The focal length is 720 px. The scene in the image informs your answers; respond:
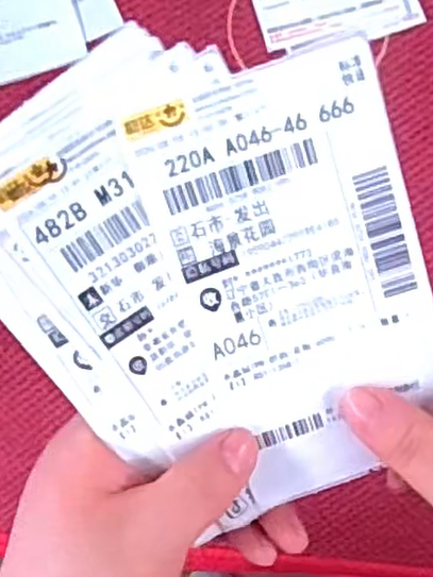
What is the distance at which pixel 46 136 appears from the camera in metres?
0.210

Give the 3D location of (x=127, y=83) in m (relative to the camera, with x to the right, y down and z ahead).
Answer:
(-0.024, -0.054, 0.212)

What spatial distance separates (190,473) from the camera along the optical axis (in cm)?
21.9

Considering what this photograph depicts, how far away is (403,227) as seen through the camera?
0.739 ft

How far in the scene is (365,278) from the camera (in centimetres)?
22.9

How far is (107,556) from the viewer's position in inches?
8.36

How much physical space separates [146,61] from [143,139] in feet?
0.066

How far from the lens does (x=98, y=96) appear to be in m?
0.211

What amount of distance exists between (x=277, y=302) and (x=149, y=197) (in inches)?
1.97

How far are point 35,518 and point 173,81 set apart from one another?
0.453ft

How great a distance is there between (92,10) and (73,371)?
0.263 metres

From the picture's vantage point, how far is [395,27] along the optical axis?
0.408 meters

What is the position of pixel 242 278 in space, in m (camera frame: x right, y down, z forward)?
(0.008, -0.002, 0.227)

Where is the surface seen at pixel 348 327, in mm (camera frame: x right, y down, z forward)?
(43, 13, 232)

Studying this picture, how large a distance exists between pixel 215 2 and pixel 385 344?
0.844ft

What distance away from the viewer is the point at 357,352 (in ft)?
0.766

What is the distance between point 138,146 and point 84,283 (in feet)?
0.137

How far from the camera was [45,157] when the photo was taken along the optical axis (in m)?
0.211
